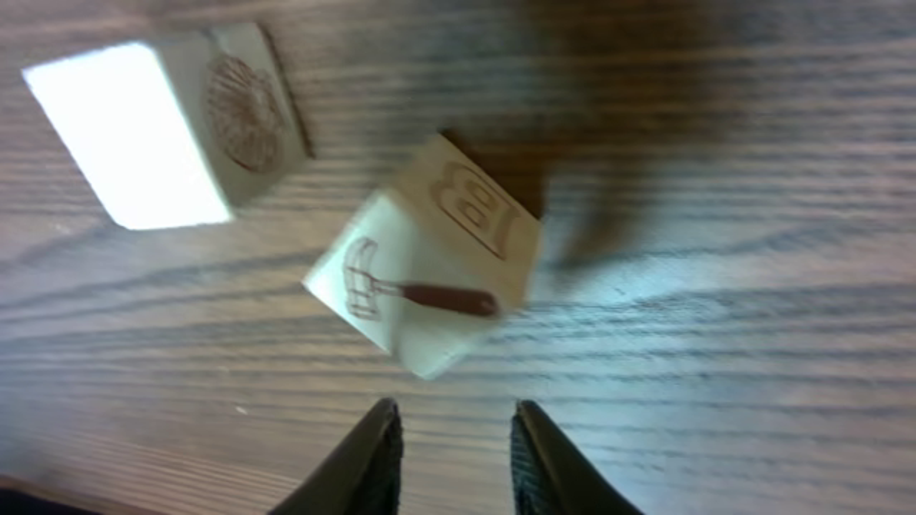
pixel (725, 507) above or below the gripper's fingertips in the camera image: below
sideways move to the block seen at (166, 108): 0.046m left
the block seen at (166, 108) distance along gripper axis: 0.005m
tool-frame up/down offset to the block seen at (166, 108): 0.062m up
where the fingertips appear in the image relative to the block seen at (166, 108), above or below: below
